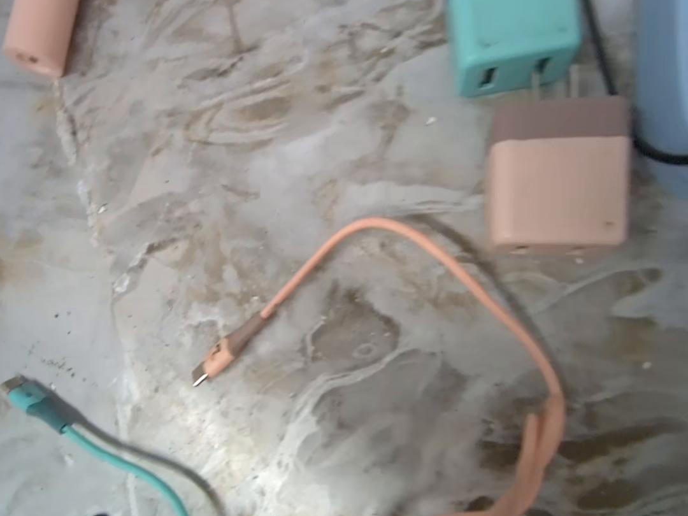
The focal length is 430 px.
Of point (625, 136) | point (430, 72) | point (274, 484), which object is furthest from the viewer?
point (430, 72)

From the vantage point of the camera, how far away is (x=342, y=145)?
18.5 cm

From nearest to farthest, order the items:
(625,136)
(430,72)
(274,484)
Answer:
(625,136)
(274,484)
(430,72)

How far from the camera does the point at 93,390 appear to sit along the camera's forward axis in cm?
18.4

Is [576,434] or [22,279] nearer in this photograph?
[576,434]

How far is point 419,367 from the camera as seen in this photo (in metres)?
0.163

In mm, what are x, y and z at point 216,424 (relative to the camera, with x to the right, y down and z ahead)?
(-53, 65, 172)

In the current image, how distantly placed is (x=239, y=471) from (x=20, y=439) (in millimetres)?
109

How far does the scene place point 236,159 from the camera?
192 mm

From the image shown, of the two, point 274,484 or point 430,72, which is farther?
point 430,72

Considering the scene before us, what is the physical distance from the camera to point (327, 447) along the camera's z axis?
0.163m

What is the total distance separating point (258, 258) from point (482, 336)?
0.311 feet

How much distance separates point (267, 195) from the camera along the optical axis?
186 millimetres

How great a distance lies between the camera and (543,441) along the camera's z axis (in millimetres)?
146

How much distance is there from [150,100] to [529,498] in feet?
0.721

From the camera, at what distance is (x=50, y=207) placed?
0.204 meters

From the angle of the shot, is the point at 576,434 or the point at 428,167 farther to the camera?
the point at 428,167

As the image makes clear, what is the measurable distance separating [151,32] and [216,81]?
0.149 ft

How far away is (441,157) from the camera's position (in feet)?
0.581

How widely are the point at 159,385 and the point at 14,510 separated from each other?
89 mm

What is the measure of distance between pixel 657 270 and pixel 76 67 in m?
0.268

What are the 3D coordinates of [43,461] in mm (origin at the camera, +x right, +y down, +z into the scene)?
(-137, 86, 182)

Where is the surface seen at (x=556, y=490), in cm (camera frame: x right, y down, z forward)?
(7.4, 7.6, 14.9)
